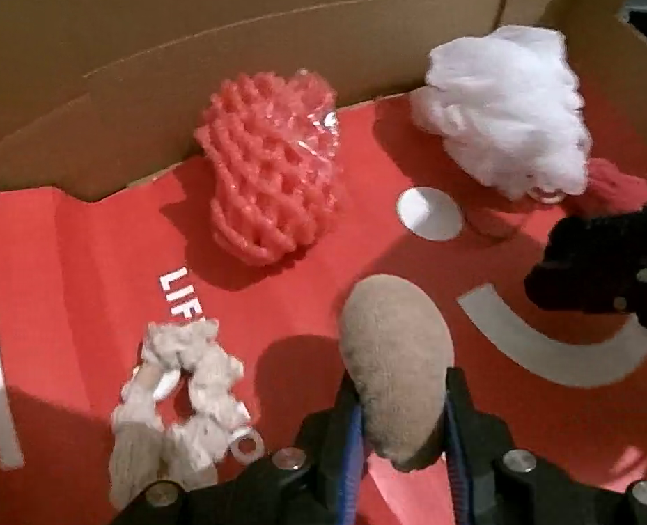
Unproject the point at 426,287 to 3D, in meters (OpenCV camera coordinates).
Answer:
(0.043, 0.010, 0.175)

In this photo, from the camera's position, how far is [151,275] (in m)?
0.174

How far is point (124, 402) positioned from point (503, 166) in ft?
0.582

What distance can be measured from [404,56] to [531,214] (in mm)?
106

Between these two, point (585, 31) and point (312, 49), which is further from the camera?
point (585, 31)

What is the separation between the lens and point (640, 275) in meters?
0.104

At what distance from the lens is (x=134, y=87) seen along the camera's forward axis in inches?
5.93

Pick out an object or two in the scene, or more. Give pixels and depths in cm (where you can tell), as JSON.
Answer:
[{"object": "pink foam net", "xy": [274, 169]}, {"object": "cream scrunchie", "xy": [180, 402], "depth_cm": 14.8}]

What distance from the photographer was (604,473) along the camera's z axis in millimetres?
137

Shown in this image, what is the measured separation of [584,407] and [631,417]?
2.9cm

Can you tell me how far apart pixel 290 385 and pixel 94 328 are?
8.2 cm

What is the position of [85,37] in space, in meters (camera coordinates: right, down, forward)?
(-0.089, -0.078, 0.121)

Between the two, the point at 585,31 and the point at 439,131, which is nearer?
the point at 439,131

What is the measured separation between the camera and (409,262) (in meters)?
0.181

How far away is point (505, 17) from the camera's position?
0.196 metres

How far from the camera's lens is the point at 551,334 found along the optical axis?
0.168 metres

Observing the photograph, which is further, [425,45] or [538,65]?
[425,45]

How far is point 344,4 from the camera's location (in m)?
0.161
